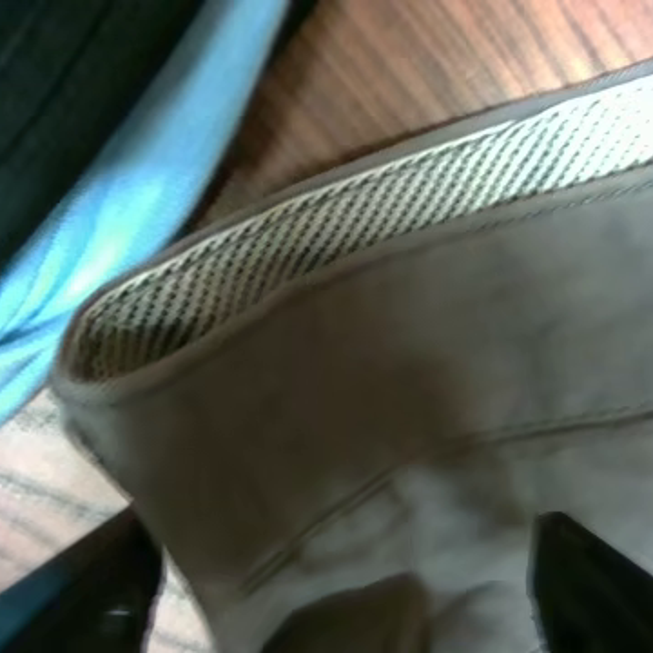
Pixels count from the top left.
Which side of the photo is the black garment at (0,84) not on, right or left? right
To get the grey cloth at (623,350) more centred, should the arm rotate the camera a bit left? no
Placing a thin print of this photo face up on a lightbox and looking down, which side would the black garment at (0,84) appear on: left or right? left
